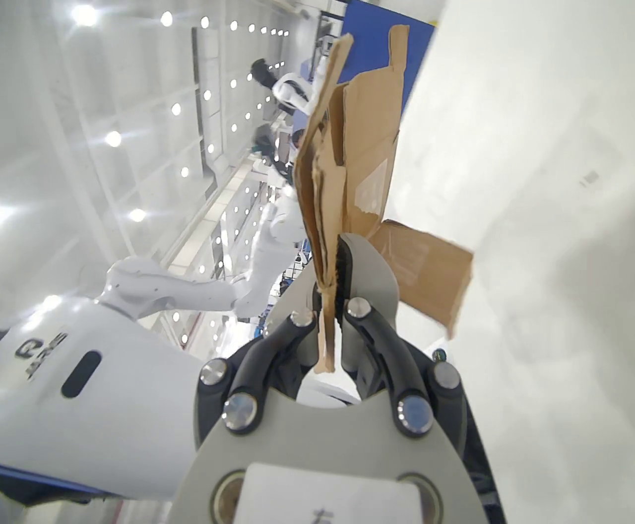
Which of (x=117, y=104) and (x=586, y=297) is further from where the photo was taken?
(x=117, y=104)

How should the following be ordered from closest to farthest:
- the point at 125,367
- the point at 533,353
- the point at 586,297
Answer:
the point at 586,297 → the point at 533,353 → the point at 125,367

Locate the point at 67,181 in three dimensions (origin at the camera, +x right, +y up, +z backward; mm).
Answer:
(-3734, 936, -3145)

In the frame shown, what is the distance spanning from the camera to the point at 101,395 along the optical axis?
30.4cm

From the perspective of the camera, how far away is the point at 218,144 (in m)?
6.230

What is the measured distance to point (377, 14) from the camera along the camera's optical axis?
1.055m

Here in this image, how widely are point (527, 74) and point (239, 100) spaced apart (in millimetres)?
7636

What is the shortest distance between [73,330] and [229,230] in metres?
6.494

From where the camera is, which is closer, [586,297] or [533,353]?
[586,297]

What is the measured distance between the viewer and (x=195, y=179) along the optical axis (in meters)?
5.939

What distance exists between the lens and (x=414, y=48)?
3.734 ft

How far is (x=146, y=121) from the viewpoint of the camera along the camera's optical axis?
13.874 ft

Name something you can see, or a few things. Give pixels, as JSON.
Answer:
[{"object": "carton", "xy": [347, 149]}]

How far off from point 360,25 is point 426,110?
982mm

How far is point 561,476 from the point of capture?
14.1 cm

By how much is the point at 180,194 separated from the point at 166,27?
10.401 ft

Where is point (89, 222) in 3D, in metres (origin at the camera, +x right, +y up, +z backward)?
(-3.786, 0.392, -3.575)

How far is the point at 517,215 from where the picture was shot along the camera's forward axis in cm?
22.7
